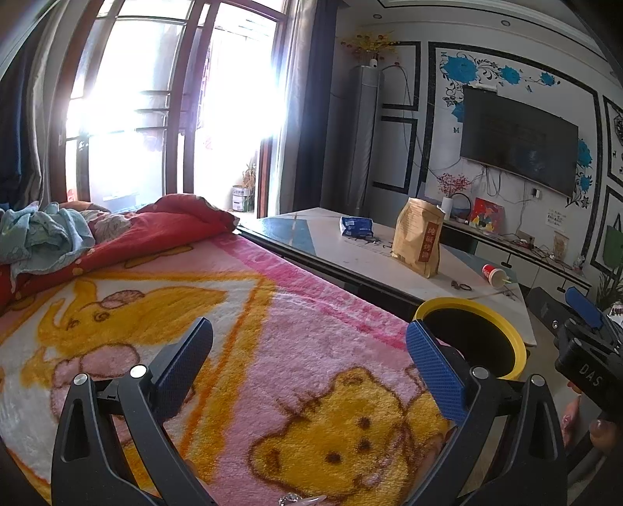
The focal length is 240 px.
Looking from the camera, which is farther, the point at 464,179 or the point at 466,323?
the point at 464,179

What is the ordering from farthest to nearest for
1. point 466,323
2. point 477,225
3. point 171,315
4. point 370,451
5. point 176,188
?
point 477,225 → point 176,188 → point 466,323 → point 171,315 → point 370,451

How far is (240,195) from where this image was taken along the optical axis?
294.0 cm

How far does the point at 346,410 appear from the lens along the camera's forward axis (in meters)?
0.189

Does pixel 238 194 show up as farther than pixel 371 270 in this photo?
Yes

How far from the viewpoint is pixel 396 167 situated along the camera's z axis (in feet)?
7.371

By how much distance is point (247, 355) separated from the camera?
9.51 inches

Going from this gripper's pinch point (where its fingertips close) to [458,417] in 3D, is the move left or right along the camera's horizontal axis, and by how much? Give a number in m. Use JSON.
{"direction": "right", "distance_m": 0.049}

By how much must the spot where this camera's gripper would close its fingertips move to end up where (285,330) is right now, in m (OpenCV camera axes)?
(-0.031, 0.059, 0.161)

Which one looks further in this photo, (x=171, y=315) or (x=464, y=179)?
(x=464, y=179)

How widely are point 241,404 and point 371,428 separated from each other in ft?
0.396

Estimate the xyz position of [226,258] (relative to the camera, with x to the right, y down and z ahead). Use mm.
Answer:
(-166, 6, 457)

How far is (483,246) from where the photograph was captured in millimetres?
1556

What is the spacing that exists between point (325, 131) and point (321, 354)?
213.3 centimetres

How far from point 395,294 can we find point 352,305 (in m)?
0.384

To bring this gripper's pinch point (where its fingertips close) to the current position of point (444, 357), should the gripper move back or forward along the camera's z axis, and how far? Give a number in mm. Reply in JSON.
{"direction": "back", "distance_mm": 56}

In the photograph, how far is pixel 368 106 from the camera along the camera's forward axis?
1.915 m

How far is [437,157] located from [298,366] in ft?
7.795

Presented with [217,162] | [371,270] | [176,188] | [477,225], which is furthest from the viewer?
[217,162]

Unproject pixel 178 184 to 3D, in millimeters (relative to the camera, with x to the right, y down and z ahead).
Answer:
(-938, -505, 1463)

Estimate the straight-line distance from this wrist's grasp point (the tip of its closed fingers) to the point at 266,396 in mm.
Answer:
126

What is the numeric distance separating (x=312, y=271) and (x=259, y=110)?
1.742 metres

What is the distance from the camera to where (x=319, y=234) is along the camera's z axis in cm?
109.7

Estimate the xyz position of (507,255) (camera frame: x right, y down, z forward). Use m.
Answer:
(1.573, 0.001, 1.425)

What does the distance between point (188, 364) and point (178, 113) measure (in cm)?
170.0

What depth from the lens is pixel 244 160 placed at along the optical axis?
2.642 m

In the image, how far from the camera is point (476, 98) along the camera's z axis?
1446mm
